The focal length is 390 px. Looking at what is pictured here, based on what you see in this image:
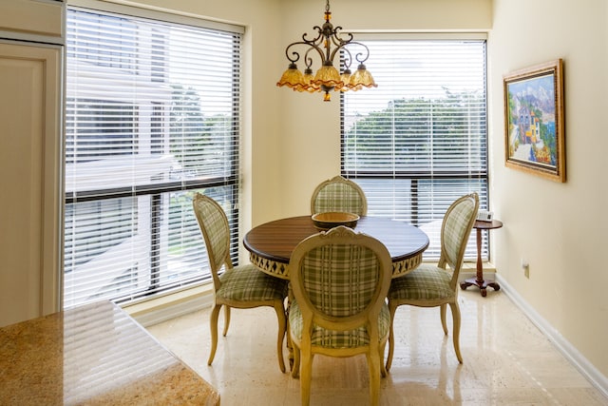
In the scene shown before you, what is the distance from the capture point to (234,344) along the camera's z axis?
2.73 meters

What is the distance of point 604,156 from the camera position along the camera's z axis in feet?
7.11

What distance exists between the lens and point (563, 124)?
256 centimetres

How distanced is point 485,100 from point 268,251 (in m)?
2.94

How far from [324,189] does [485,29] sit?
7.29 feet

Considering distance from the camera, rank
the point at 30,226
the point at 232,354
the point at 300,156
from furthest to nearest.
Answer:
the point at 300,156 > the point at 232,354 > the point at 30,226

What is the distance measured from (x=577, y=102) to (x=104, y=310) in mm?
2763

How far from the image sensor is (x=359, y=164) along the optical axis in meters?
3.98

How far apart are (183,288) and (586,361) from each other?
292 cm

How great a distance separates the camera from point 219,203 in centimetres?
364

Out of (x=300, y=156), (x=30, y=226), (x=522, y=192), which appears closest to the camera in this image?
(x=30, y=226)

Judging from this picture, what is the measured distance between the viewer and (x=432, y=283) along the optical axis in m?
2.41

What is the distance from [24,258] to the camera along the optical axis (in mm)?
1478

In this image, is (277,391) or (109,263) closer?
(277,391)

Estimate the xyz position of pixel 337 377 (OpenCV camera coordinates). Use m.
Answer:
(0.20, 1.03, 2.33)

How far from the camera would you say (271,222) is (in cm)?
293

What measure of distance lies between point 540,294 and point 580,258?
65 centimetres

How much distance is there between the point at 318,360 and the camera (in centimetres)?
251

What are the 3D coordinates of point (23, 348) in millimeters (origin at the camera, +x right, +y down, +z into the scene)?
(-636, 330, 890)

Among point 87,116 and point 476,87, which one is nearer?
point 87,116

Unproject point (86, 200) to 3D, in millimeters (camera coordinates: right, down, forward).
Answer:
(-1540, -20, 2785)

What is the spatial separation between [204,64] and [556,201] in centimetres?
293

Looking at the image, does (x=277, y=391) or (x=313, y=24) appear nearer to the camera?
(x=277, y=391)
